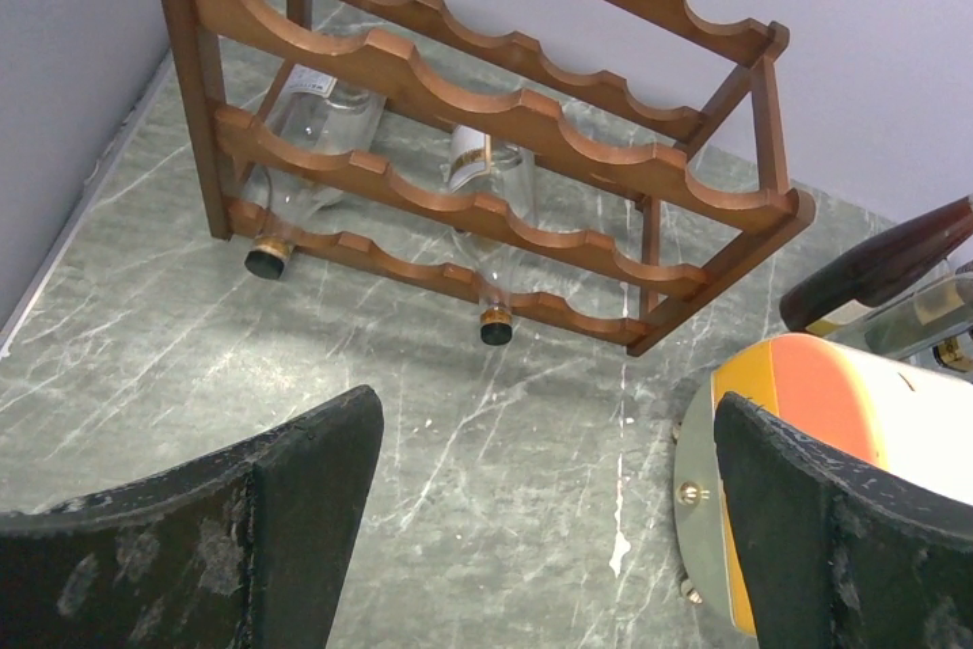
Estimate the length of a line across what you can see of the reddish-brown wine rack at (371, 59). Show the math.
Real size ≈ 45.9 cm
Edges: (200, 176), (787, 176)
Size in pixels = 787 - 200 = 587 px
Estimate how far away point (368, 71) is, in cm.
35.5
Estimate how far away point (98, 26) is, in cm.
48.2
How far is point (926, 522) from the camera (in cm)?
6.8
